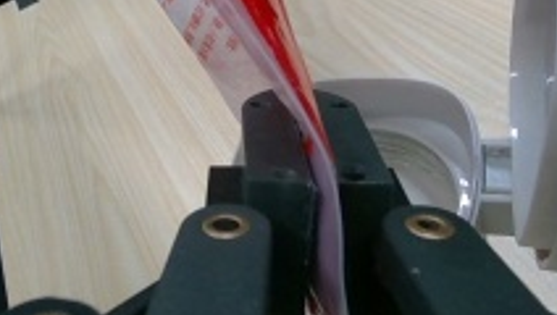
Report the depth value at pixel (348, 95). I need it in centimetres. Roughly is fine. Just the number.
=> 20
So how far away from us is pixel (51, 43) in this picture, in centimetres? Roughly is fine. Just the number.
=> 48
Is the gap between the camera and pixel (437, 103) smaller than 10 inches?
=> Yes
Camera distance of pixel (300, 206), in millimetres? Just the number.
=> 80
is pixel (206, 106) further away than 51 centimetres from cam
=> No
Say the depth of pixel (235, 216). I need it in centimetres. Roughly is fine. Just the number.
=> 7
